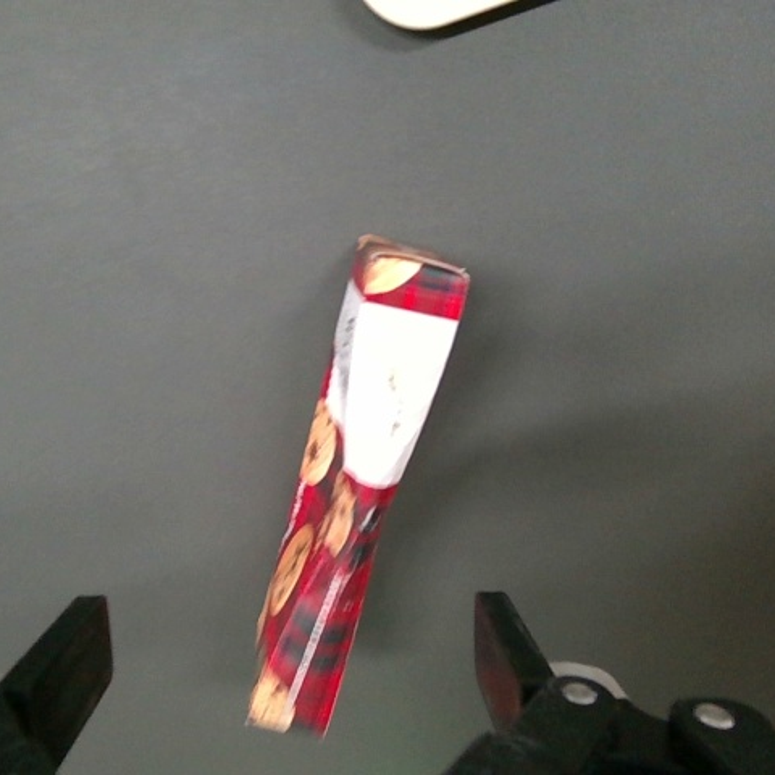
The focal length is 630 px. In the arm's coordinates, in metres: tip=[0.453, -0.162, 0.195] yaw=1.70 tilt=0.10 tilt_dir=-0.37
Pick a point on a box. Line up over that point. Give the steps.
Box: pixel (354, 483)
Spot straight below the gripper: (324, 412)
Error right in the picture ≈ 0.016 m
Error up in the picture ≈ -0.009 m
Picture right, in the arm's axes = (cos(yaw), sin(yaw)) = (cos(1.70), sin(1.70)) = (-0.129, 0.992)
Picture up, in the arm's axes = (-sin(yaw), cos(yaw)) = (-0.992, -0.129)
Move = error right * picture right + error up * picture up = 0.016 * (-0.129, 0.992) + (-0.009) * (-0.992, -0.129) = (0.007, 0.017) m
Goal = tip + move = (0.453, -0.162) + (0.007, 0.017) = (0.460, -0.145) m
Distance to move = sqrt(0.007^2 + 0.017^2) = 0.018 m
Lined up already (within 0.02 m)? 0.018 < 0.02, so yes
